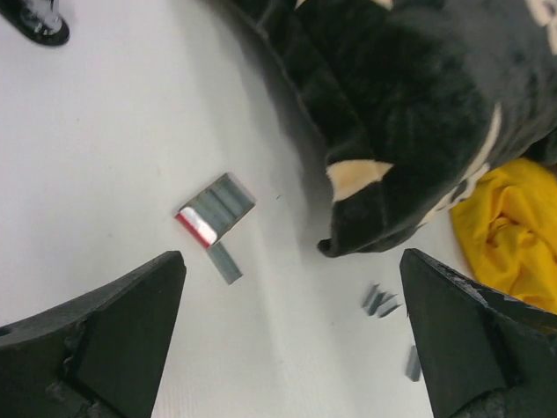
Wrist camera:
| the surface at (x=43, y=26) z-depth (metres) | 0.32 |
| Euclidean distance the surface at (x=274, y=404) to the surface at (x=102, y=146) (metres) | 0.25 |
| the surface at (x=252, y=363) ↔ the surface at (x=43, y=26) distance (metres) | 0.32 |
